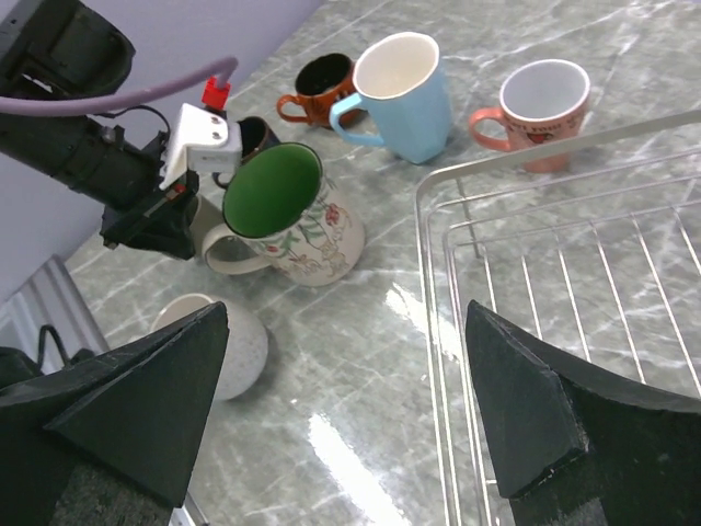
Let's figure out how wide the light blue cup is.
[A] 6.3 centimetres
[B] 10.1 centimetres
-> B
Compute the norm of the vector from the rack @ (583, 254) to the light blue cup @ (414, 93).
[A] 20.4 centimetres
[B] 10.1 centimetres
-> A
